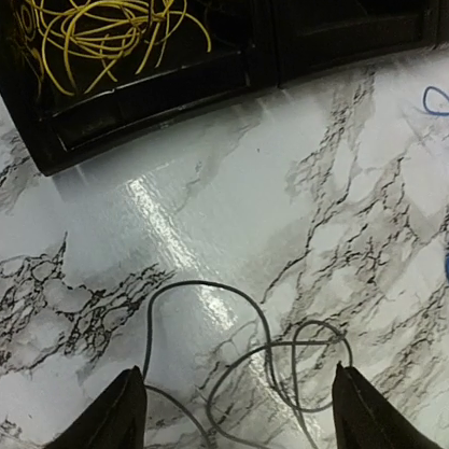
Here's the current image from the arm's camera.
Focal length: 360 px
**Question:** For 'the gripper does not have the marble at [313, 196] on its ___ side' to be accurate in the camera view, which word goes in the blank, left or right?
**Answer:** left

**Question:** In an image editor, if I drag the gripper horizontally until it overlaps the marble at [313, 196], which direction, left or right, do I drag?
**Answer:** right

